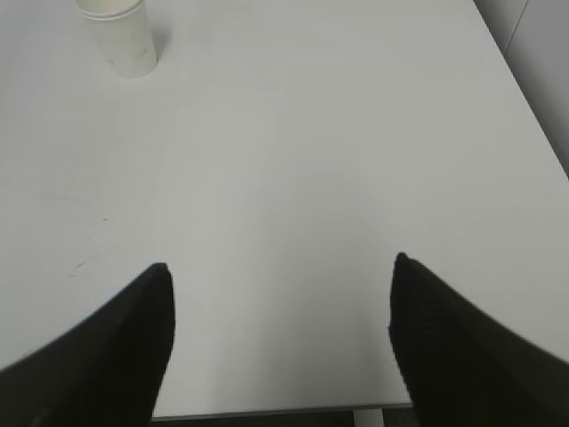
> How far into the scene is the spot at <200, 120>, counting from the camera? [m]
0.466
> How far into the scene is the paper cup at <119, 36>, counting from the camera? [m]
0.458
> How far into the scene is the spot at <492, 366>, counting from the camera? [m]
0.075
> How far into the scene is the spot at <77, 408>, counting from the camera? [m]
0.068
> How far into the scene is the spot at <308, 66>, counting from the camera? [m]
0.513
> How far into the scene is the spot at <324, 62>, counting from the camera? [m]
0.516
